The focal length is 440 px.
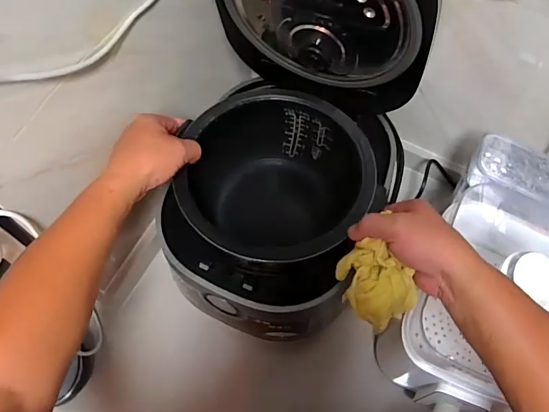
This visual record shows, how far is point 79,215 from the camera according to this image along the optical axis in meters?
0.363

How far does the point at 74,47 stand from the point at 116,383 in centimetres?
51.3

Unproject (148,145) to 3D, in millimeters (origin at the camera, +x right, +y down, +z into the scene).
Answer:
(-125, -61, 425)

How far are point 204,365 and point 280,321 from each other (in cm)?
18.7

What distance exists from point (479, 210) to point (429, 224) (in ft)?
1.128

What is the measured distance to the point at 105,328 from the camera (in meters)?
0.667

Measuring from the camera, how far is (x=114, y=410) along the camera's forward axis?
0.611 meters

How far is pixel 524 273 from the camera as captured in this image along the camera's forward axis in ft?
1.412

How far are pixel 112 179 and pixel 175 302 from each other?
340mm

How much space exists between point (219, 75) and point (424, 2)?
1.201 ft

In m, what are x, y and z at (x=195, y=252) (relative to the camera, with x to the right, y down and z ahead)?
(-0.096, 0.056, 0.526)

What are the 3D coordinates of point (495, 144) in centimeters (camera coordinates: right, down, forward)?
(30.3, -7.9, 53.9)

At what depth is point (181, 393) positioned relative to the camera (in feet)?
2.038

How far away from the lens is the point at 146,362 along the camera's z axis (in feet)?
2.108

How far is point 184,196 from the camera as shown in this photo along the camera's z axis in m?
0.501

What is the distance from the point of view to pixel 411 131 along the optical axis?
2.356 feet

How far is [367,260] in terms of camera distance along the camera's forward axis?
0.436 m
